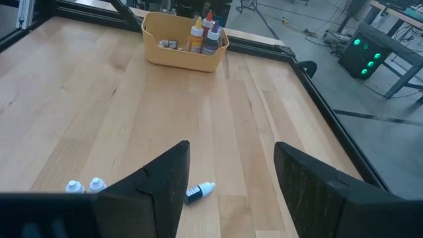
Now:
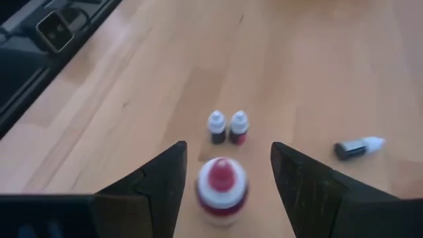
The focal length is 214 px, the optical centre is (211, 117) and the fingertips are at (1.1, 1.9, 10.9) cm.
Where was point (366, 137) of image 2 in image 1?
[202, 183]
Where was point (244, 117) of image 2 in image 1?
[100, 182]
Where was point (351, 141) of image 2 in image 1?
[190, 188]
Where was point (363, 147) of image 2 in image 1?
[199, 191]
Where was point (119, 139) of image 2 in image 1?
out of view
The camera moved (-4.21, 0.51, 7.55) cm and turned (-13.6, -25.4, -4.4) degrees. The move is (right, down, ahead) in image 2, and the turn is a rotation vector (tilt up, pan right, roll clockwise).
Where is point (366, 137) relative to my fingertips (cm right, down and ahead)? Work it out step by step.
In image 1: (202, 183)
Lens distortion: small
Corrected for the turn = (202, 183) rotated by (13.6, 25.4, 4.4) degrees = (297, 135)
Disparity in x = 297 - 366 = -69 px
Pixels from centre = 297 - 211 = 86 px
Depth = (focal length · move right - pixels from centre · move ahead) / disparity = (214 · (-4.21) - 86 · 7.55) / (-69) = (-900.94 - 649.3) / (-69) = -1550.24 / (-69) = 22.5 cm
Right of the camera ≈ 16.5 cm
Down from the camera ≈ 2.1 cm
From the fingertips = (right, down, depth) - fingertips = (16.5, 2.1, 22.5) - (1.1, 1.9, 10.9) = (15.4, 0.2, 11.6) cm
Between the fingers? no
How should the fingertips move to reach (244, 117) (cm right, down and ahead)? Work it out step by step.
In image 1: (100, 182)
Lens distortion: small
Corrected for the turn = (100, 182) rotated by (13.6, 25.4, 4.4) degrees = (204, 120)
Disparity in x = 204 - 244 = -40 px
Pixels from centre = 204 - 211 = -7 px
Depth = (focal length · move right - pixels from centre · move ahead) / disparity = (214 · (-4.21) - (-7) · 7.55) / (-40) = (-900.94 - (-52.85)) / (-40) = -848.09 / (-40) = 21.2 cm
Right of the camera = (x - centre x) · depth / focal length = (244 - 211) · 21.2 / 214 = 3.3 cm
Down from the camera = (y - centre y) · depth / focal length = (117 - 117) · 21.2 / 214 = 0.0 cm
From the fingertips = (right, down, depth) - fingertips = (3.3, 0.0, 21.2) - (1.1, 1.9, 10.9) = (2.2, -1.9, 10.3) cm
Between the fingers? no
